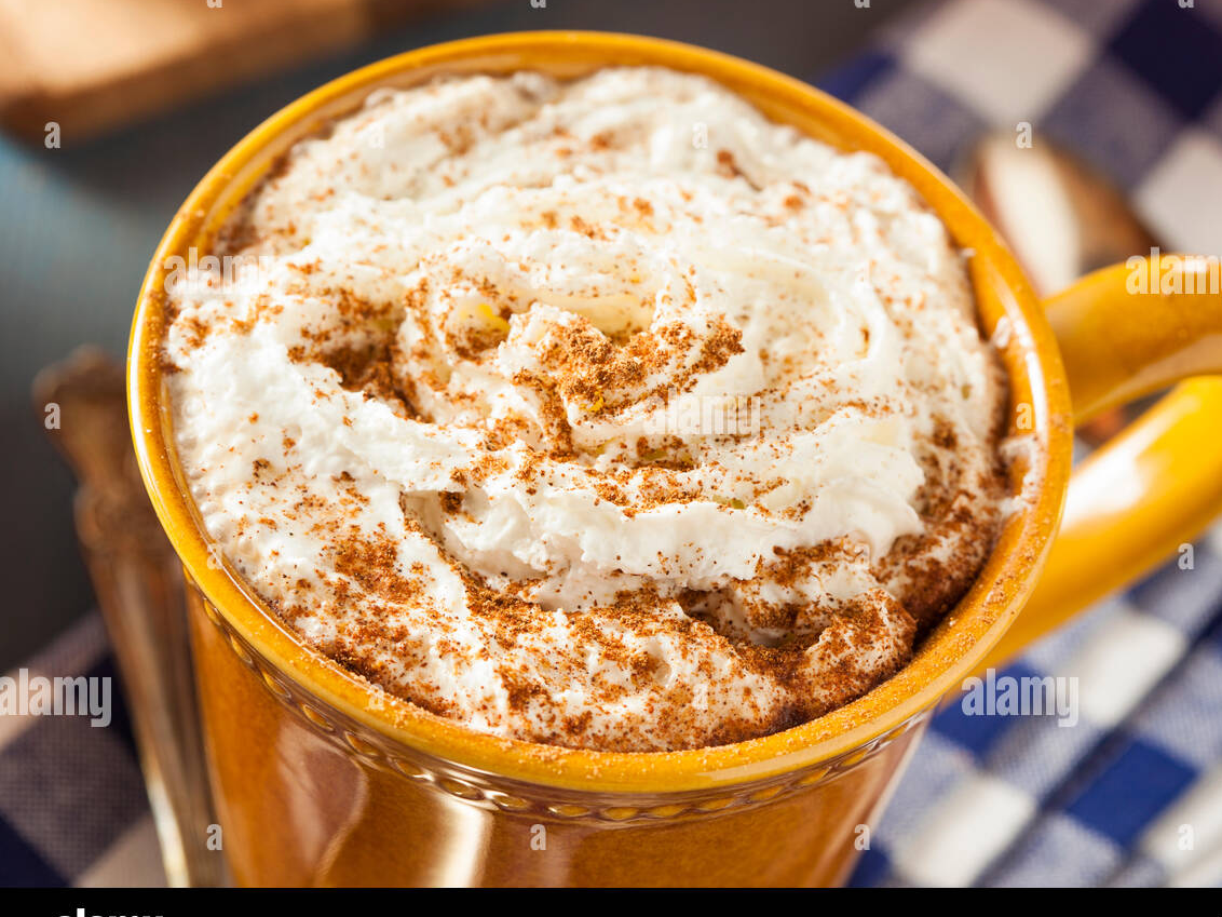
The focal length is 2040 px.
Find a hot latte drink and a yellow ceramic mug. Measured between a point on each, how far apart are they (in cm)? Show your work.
Hot latte drink: at (593, 405), depth ≈ 18.6 cm
Yellow ceramic mug: at (786, 783), depth ≈ 17.7 cm
Offset in the image plane ≈ 3.7 cm
Depth offset = 18.6 - 17.7 = 0.9 cm
Total distance = sqrt(offset in the image plane^2 + depth offset^2) = sqrt(3.7^2 + 0.9^2) = 3.8 cm
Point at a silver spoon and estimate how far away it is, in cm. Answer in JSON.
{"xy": [135, 604], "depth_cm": 25.4}
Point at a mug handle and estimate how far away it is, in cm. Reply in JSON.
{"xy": [1164, 437], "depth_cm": 22.9}
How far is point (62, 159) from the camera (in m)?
0.310
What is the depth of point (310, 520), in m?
0.179
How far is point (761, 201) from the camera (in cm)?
20.7
